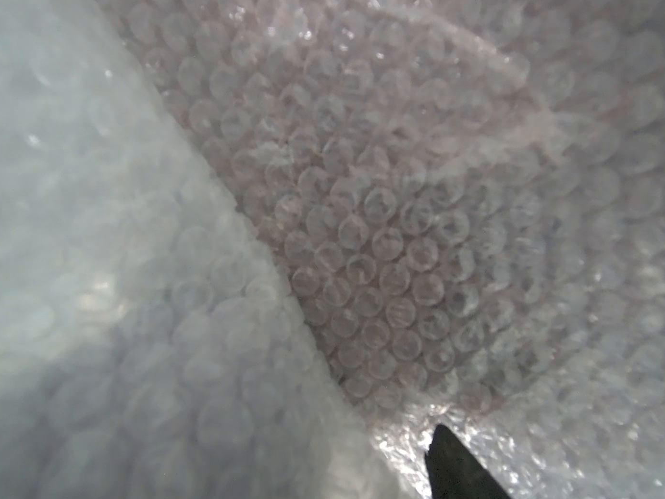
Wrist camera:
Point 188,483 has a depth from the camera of 6.1 cm.
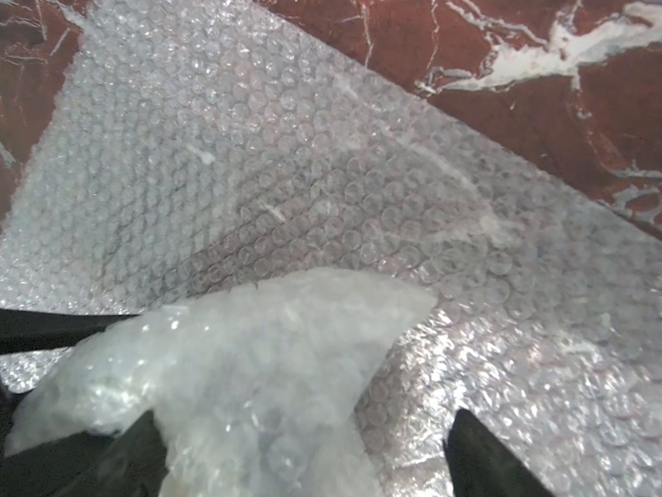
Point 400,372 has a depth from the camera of 17.5 cm.
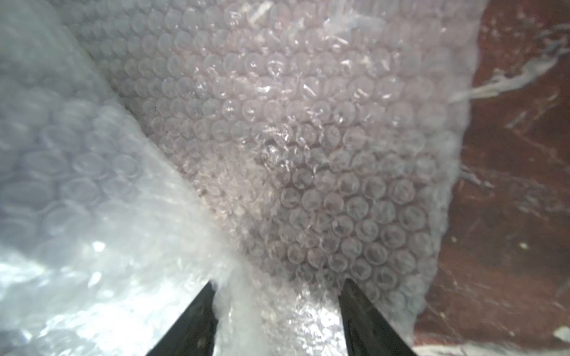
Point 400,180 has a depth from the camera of 8.5 cm.
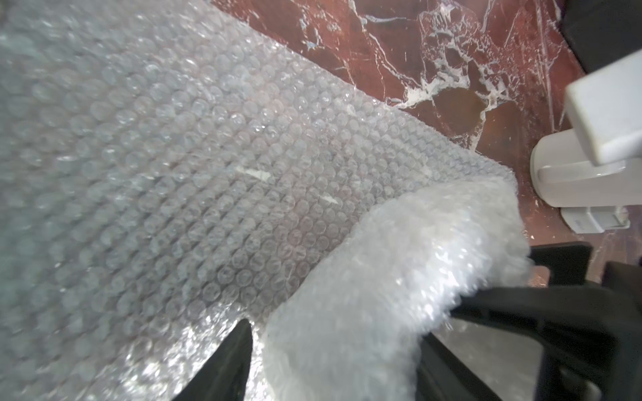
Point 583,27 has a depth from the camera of 30.7 cm.
